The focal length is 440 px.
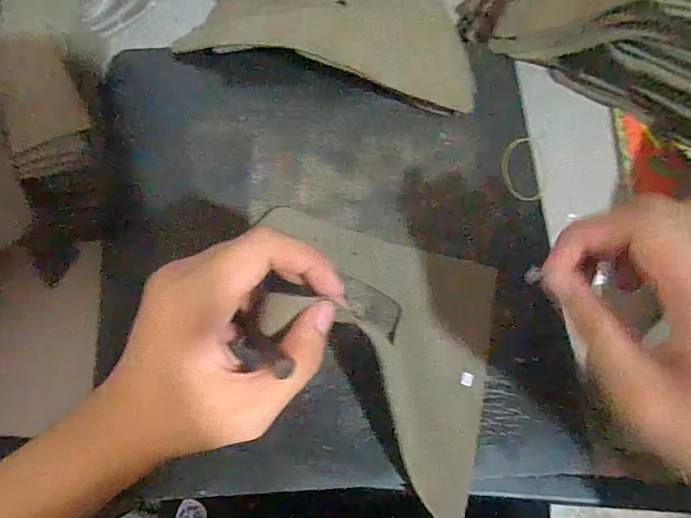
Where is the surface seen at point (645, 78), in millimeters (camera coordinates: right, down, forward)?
(215, -130, 349)

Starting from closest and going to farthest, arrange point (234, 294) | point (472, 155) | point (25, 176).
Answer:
point (234, 294), point (25, 176), point (472, 155)

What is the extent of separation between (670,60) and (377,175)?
0.722 feet

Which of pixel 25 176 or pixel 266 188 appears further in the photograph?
pixel 266 188

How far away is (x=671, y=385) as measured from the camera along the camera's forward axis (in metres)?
0.184

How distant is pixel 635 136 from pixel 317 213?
0.256 m

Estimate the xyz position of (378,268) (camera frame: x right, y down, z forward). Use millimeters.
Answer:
(20, 7, 287)

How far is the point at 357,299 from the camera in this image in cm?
28.1

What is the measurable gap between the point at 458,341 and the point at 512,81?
0.659ft

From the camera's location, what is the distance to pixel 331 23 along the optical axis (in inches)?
12.64

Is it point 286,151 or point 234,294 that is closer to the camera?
point 234,294

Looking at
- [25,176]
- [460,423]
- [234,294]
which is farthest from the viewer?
[460,423]

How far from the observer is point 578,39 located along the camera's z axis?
1.121 feet

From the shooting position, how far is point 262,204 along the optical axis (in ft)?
0.949

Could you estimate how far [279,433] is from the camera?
25.2 centimetres

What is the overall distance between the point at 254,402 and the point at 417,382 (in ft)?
0.369

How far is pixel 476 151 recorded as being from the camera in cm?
32.2

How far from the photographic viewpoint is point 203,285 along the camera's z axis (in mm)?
177

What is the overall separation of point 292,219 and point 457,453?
6.80 inches

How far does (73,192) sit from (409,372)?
0.223m

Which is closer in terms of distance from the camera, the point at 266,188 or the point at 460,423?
the point at 460,423

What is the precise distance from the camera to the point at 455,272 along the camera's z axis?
11.64 inches

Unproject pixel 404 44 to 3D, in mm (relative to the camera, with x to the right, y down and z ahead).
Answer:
(40, -148, 318)
